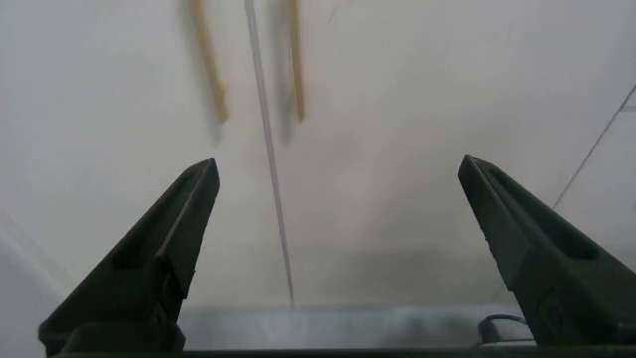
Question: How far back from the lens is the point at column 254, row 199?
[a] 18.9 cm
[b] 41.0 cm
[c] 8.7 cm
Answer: b

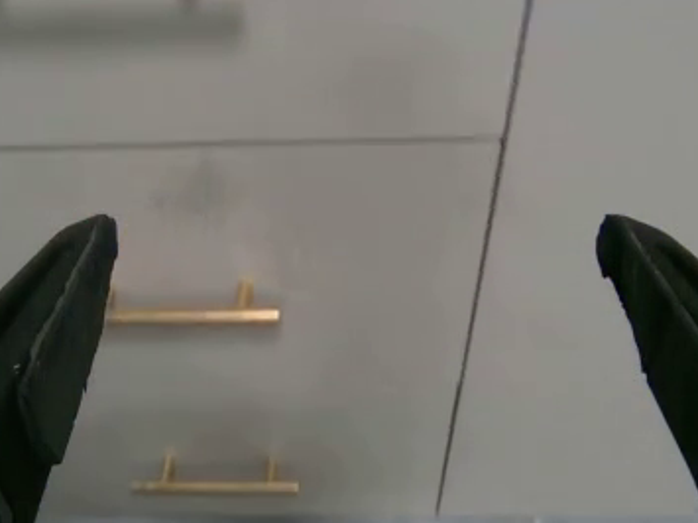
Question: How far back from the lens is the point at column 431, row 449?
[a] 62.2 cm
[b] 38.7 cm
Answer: a

